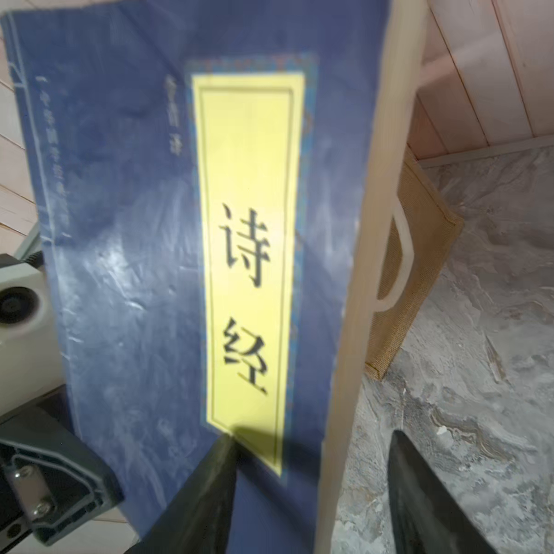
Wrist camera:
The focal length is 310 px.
Determine the left-right offset of the book at (x=216, y=122) from the fingertips. Answer in inches. Round it. Count right as positive.
-1
To aim at the yellow title label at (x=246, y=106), where should the TCP go, across and up or down (inches)? Round it. Count right and down as positive.
[-1, -3]
Find the distance between the book at (x=216, y=122) and the camera. Answer in inches. Round it.
3
